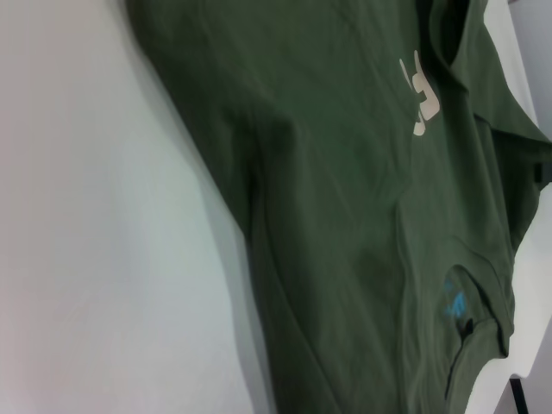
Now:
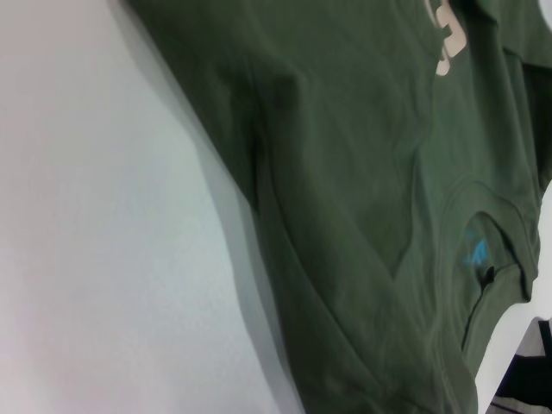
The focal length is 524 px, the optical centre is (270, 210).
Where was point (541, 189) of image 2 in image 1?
[513, 247]
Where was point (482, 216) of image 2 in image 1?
[459, 270]
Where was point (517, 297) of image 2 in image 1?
[495, 353]
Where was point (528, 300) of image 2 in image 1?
[505, 356]
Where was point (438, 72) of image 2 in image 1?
[415, 133]
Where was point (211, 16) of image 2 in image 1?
[216, 65]
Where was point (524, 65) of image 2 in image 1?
[493, 130]
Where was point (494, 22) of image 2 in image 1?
[465, 91]
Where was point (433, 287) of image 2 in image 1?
[416, 334]
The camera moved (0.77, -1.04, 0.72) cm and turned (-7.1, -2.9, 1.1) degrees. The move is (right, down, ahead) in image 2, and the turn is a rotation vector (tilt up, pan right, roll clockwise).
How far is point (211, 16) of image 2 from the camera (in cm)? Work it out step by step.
Match in image 1: (216, 65)
Lens distortion: small
Without the rotation = (216, 65) rotated by (7.1, 2.9, -1.1) degrees = (237, -6)
Parallax in x = 237 - 211 = 26 px
Pixels from centre = 237 - 270 = -33 px
Depth = (focal length * move right - pixels from centre * move ahead) / parallax = (524 * 0.77 - (-33) * 0.72) / 26 = (403.48 - (-23.76)) / 26 = 427.24 / 26 = 16.4 cm
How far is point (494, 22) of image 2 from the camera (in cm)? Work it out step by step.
Match in image 1: (465, 91)
Lens distortion: small
Without the rotation = (465, 91) rotated by (7.1, 2.9, -1.1) degrees = (501, 13)
Parallax in y = 13 - 22 = -9 px, too small to triangulate
Estimated depth ~ 36.8 cm
